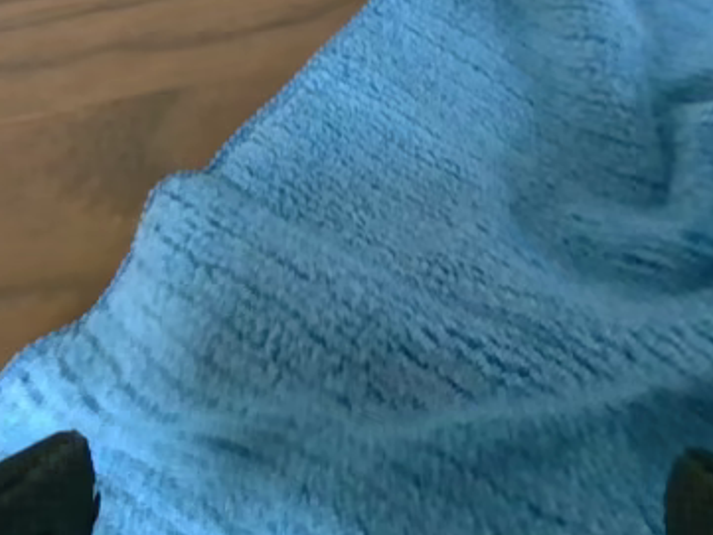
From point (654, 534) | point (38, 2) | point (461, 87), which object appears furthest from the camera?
point (38, 2)

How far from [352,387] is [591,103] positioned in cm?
9.3

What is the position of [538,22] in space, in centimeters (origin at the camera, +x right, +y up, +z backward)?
(4.7, 6.4, -16.4)

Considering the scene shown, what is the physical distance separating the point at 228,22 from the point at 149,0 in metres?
0.024

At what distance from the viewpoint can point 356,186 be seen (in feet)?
0.493

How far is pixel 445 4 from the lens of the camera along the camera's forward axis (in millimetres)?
169

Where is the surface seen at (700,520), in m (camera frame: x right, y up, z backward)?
(0.046, -0.034, -0.084)

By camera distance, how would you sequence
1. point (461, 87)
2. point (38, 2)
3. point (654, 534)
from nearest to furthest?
point (654, 534) < point (461, 87) < point (38, 2)

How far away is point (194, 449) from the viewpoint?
13.1 centimetres

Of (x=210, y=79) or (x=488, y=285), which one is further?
(x=210, y=79)

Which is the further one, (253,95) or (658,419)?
(253,95)

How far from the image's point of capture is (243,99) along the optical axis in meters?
0.172

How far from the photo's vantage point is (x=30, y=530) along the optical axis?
8.1cm

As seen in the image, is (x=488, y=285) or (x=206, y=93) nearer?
(x=488, y=285)

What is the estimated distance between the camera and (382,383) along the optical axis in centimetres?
12.7

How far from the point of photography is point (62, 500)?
0.290 feet

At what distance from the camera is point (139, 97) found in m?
0.173

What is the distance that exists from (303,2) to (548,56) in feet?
0.230

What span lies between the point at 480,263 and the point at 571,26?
0.234ft

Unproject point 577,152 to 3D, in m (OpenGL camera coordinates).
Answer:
(0.054, 0.028, -0.155)

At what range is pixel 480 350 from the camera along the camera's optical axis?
12.5cm

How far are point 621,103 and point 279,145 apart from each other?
0.085 metres

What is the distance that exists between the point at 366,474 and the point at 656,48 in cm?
13.0
